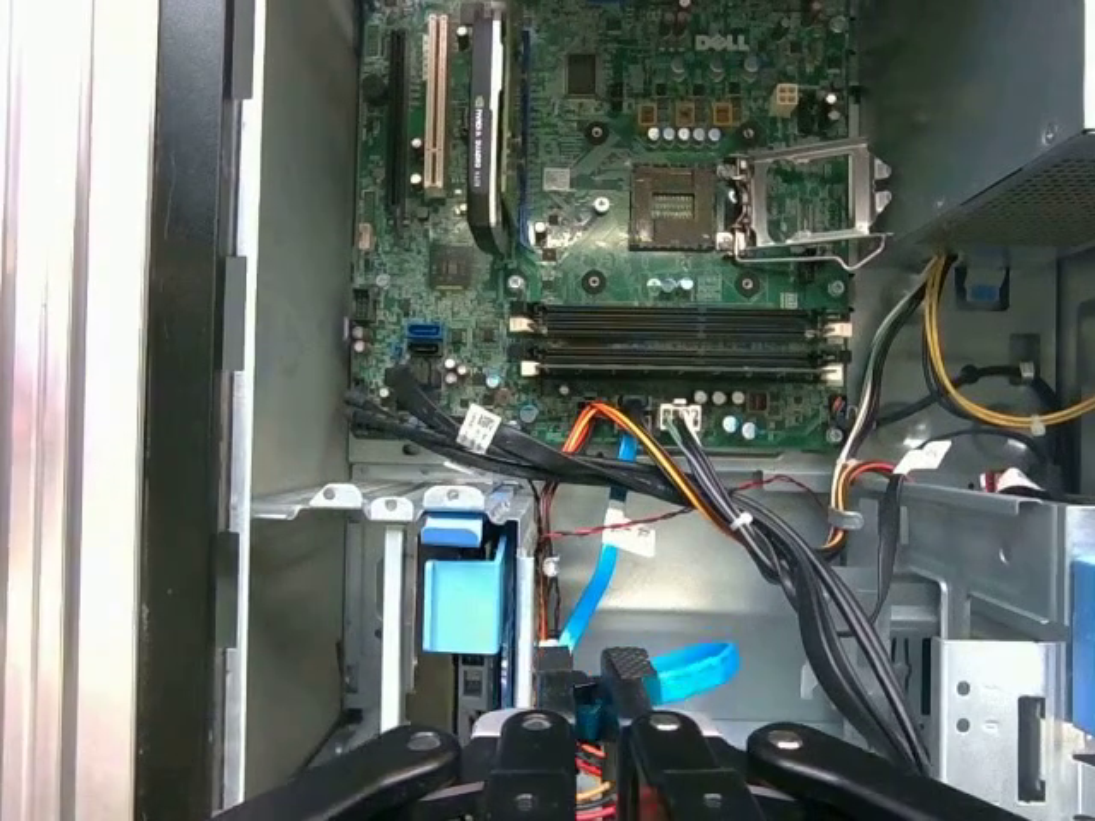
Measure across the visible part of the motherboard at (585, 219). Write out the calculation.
True size ≈ 23.7 cm
Endpoints: (358, 213), (840, 227)
Apparent size = sqrt((840 - 358)^2 + (227 - 213)^2) = 482 px
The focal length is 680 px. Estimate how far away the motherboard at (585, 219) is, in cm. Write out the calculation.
Depth = focal length * true size / apparent size = 680 * 23.7 / 482 = 33.4 cm
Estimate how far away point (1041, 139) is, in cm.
20.7
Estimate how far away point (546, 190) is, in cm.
33.7
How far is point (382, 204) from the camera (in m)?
0.339
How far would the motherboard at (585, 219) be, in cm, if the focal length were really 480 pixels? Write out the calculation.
Depth = focal length * true size / apparent size = 480 * 23.7 / 482 = 23.6 cm
